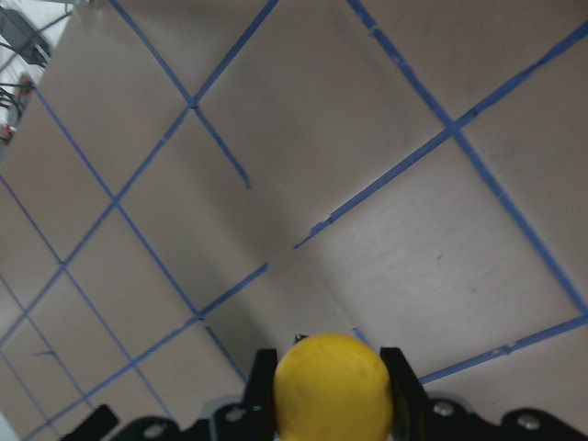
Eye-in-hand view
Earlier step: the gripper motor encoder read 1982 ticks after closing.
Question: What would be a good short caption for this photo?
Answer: Gripper with a round yellow object

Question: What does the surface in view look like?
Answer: Pale, with a grid of blue lines

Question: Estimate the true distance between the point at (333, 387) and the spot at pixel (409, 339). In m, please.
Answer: about 0.427 metres

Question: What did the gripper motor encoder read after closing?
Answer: 1982 ticks

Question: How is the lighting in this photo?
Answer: Dim, with soft shadows

